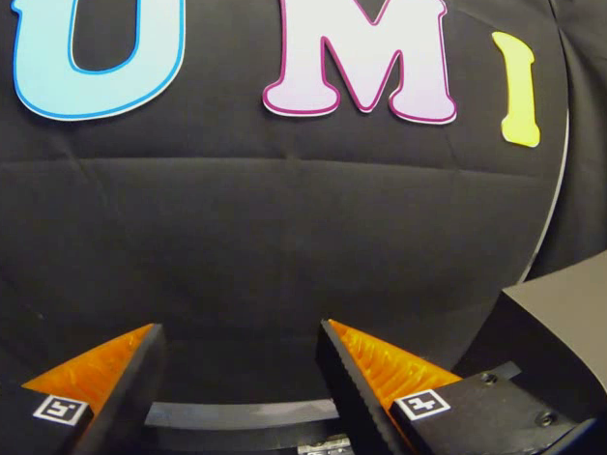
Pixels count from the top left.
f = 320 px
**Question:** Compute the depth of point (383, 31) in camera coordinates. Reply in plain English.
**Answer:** Depth: 41.8 centimeters.

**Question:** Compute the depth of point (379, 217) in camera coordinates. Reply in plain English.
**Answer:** Depth: 52.7 centimeters.

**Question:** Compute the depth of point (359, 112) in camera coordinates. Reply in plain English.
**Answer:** Depth: 45.7 centimeters.

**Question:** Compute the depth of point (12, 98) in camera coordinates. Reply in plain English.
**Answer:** Depth: 28.0 centimeters.

